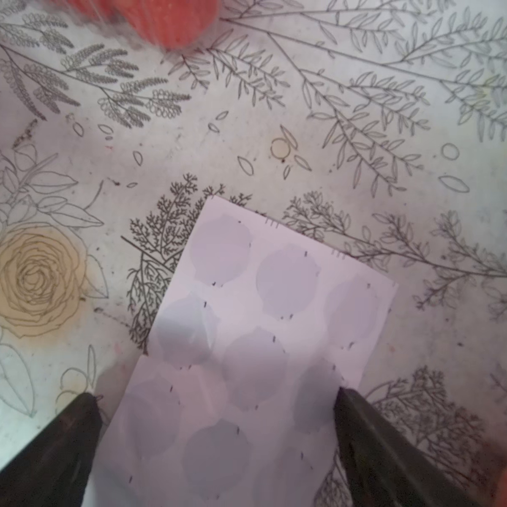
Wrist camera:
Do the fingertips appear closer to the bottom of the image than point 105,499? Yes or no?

No.

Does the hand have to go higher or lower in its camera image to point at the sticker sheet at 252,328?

Up.

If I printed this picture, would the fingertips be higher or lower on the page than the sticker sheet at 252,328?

Lower.

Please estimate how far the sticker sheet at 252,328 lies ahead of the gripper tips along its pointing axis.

Approx. 0.7 inches.

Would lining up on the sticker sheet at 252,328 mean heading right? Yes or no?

Yes.

